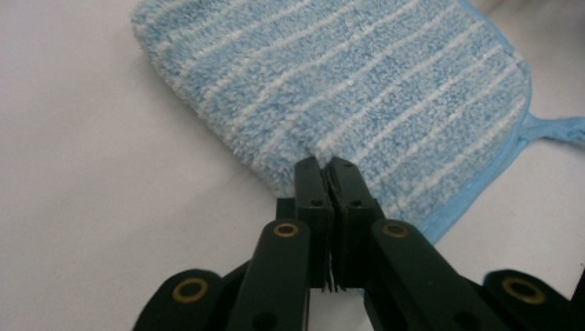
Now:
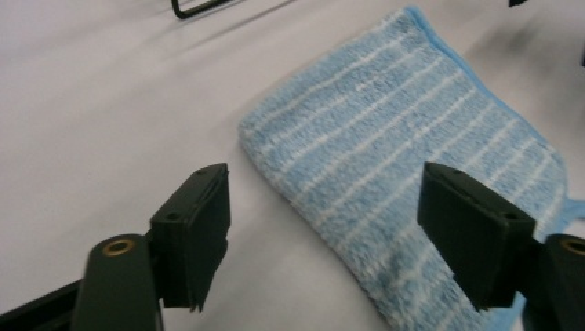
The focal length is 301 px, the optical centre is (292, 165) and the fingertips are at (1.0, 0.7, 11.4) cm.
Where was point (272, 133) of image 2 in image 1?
[170, 29]
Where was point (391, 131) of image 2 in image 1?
[323, 30]
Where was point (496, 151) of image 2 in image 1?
[450, 57]
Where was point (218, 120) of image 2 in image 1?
[120, 24]
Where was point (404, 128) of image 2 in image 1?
[341, 28]
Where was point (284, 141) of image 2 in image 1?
[186, 38]
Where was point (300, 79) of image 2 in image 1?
out of view
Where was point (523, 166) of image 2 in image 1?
[480, 75]
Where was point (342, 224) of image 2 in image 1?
[255, 135]
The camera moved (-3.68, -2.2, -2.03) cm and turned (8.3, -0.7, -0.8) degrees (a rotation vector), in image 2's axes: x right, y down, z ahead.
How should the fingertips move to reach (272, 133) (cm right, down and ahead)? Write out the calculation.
Same point in image 1: (170, 29)
Lens distortion: small
Corrected for the turn = (170, 29) rotated by (-8.3, 0.7, 0.8) degrees = (182, 78)
Parallax in x = 182 - 272 = -90 px
Pixels from centre = 182 - 292 = -110 px
Depth = (focal length · move right - pixels from centre · move ahead) / parallax = (301 · (-3.68) - (-110) · (-2.03)) / (-90) = (-1107.68 - 223.3) / (-90) = -1330.98 / (-90) = 14.8 cm
Right of the camera = (x - centre x) · depth / focal length = (272 - 292) · 14.8 / 301 = -1.0 cm
Down from the camera = (y - centre y) · depth / focal length = (133 - 165) · 14.8 / 301 = -1.6 cm
From the fingertips = (right, down, depth) - fingertips = (-1.0, -1.6, 14.8) - (1.0, 0.7, 11.4) = (-2.0, -2.3, 3.4) cm
If I closed now, would that point be between the fingertips? no
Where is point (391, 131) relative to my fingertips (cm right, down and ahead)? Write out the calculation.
Same point in image 1: (323, 30)
Lens distortion: small
Corrected for the turn = (323, 30) rotated by (-8.3, 0.7, 0.8) degrees = (327, 80)
Parallax in x = 327 - 391 = -64 px
Pixels from centre = 327 - 292 = 35 px
Depth = (focal length · move right - pixels from centre · move ahead) / parallax = (301 · (-3.68) - 35 · (-2.03)) / (-64) = (-1107.68 - (-71.05)) / (-64) = -1036.63 / (-64) = 16.2 cm
Right of the camera = (x - centre x) · depth / focal length = (391 - 292) · 16.2 / 301 = 5.3 cm
Down from the camera = (y - centre y) · depth / focal length = (131 - 165) · 16.2 / 301 = -1.8 cm
From the fingertips = (right, down, depth) - fingertips = (5.3, -1.8, 16.2) - (1.0, 0.7, 11.4) = (4.3, -2.5, 4.8) cm
If I closed now, would that point be between the fingertips? no
